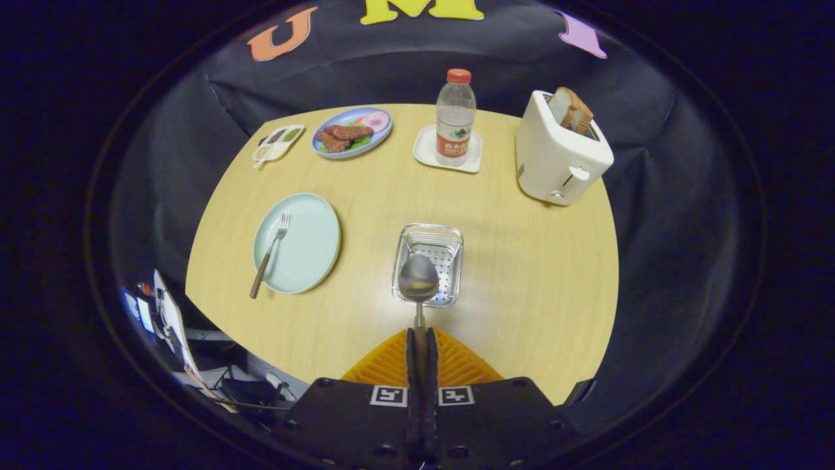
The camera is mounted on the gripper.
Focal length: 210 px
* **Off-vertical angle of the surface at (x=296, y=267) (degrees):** 86
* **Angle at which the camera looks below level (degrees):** 72
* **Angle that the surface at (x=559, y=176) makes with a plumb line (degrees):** 2
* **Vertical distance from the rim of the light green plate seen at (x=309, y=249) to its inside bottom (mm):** 23
